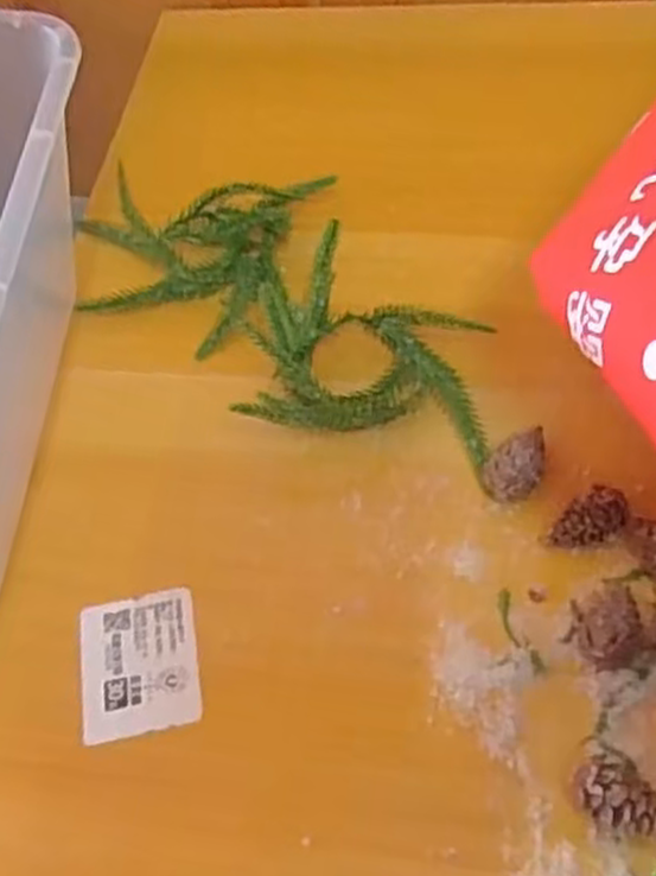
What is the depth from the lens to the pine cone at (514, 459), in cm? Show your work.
Opposite edges: (515, 433), (514, 502)
True size parallel to the image plane ≈ 3.0 cm
Size in pixels = √((515 − 514)² + (502 − 433)²) = 69 px
Focal length ≈ 910 px
Depth = focal length × true size ÷ size in pixels = 910 × 3.0 ÷ 69 = 39.6 cm
